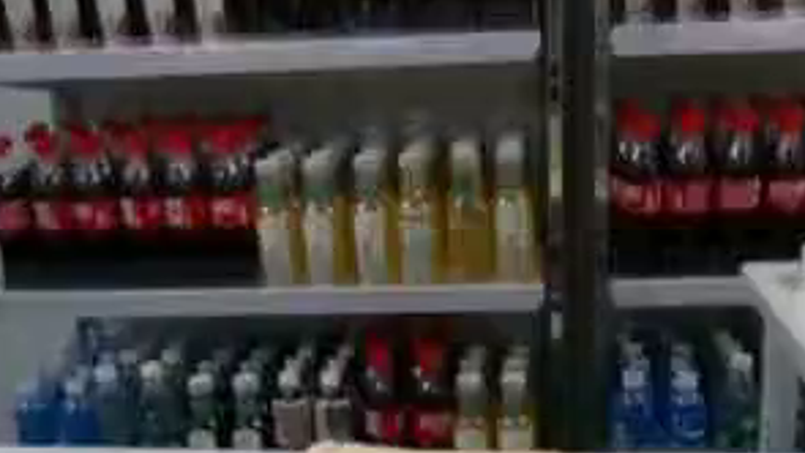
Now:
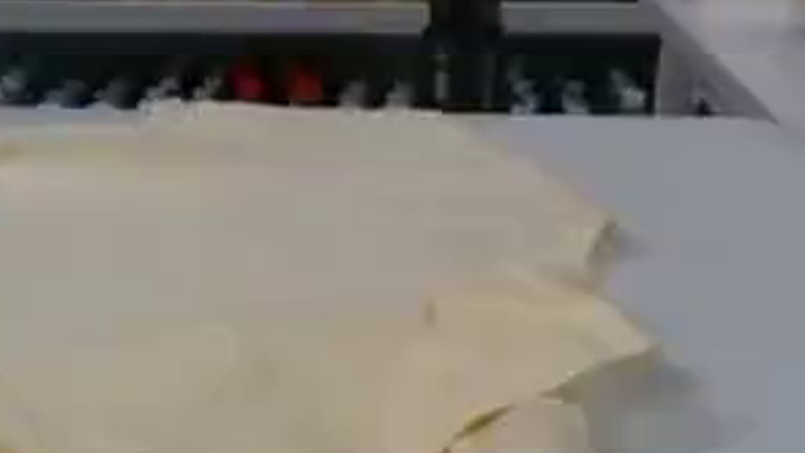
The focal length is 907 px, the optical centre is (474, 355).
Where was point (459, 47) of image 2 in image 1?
[572, 322]
